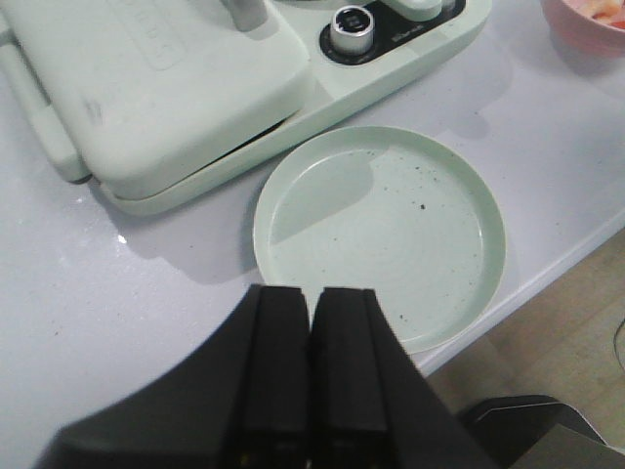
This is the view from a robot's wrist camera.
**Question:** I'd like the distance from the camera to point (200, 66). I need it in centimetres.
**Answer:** 31.5 cm.

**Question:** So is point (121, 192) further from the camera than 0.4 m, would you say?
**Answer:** No.

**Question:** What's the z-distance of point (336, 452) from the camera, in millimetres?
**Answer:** It's about 71 mm away.

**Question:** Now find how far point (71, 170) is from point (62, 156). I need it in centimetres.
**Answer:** ~1.1 cm

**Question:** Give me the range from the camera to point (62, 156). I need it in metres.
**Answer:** Depth: 0.312 m.

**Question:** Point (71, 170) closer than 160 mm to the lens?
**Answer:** No.

